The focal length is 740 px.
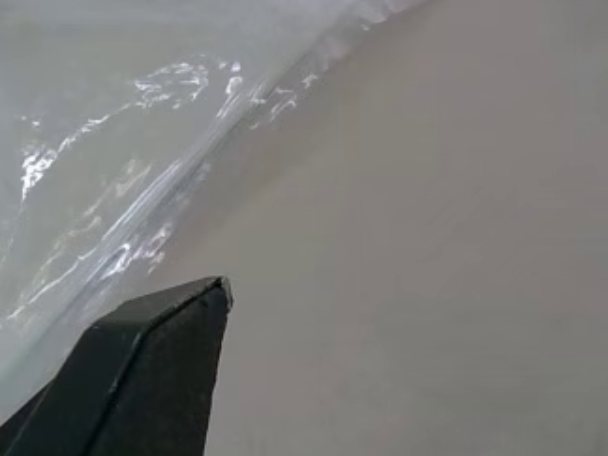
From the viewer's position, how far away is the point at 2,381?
243 mm

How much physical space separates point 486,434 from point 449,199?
0.09m

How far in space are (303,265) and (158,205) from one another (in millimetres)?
56

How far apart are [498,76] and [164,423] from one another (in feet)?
0.78

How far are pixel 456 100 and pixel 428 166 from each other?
35 mm

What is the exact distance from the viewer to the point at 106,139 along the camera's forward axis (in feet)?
0.92

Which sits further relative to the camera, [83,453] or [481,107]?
[481,107]

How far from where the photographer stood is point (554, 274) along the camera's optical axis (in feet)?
0.71

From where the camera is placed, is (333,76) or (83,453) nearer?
(83,453)

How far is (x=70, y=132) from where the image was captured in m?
0.28

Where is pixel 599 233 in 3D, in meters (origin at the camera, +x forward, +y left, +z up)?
(0.223, -0.093, -0.002)

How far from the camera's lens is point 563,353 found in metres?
0.20

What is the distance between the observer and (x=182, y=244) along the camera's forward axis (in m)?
0.26

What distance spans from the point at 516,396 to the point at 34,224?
6.81 inches

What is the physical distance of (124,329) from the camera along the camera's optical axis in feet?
0.26

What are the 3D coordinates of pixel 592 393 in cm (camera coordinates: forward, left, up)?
(18.8, -7.7, -4.4)

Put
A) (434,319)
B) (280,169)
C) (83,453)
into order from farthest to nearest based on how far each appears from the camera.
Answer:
(280,169)
(434,319)
(83,453)

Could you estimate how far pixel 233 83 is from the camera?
11.57 inches

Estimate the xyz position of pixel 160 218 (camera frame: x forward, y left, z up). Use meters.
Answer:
(0.261, 0.048, 0.003)

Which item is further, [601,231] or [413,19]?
[413,19]

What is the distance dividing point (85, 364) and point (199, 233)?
192 millimetres

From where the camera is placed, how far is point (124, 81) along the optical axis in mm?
302

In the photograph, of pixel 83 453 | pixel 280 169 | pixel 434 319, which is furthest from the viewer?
pixel 280 169
